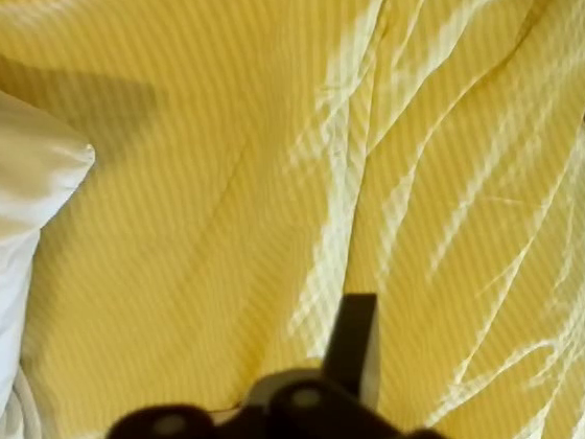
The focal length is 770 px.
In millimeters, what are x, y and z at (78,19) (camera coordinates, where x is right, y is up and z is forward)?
(-125, 121, 498)

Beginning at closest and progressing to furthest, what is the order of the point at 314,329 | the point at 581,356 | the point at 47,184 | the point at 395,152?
the point at 47,184
the point at 395,152
the point at 314,329
the point at 581,356

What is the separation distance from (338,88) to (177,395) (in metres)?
0.32

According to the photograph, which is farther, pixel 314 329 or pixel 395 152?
pixel 314 329

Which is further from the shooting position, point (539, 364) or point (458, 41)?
point (539, 364)

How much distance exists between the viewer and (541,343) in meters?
0.57

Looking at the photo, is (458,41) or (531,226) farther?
(531,226)

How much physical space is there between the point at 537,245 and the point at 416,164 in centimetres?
12.3

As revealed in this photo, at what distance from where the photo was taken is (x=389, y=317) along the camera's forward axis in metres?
0.57

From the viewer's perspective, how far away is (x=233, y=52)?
490 mm

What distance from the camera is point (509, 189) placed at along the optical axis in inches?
20.42

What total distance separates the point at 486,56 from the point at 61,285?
35.0cm

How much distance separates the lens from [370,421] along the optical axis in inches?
4.30

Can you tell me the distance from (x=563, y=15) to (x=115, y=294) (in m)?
0.38

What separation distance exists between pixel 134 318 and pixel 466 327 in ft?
0.83

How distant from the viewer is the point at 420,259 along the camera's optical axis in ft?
1.76

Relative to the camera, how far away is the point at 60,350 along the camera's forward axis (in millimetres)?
654

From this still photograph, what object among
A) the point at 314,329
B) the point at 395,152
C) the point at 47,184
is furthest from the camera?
the point at 314,329

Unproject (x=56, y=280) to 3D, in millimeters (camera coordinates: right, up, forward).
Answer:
(-166, -44, 602)

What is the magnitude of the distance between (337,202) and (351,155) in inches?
1.24

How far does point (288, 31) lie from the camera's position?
44.1 centimetres

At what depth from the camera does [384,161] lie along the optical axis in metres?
0.50

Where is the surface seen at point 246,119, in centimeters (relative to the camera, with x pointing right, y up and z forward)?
(-2.8, 6.4, 51.0)
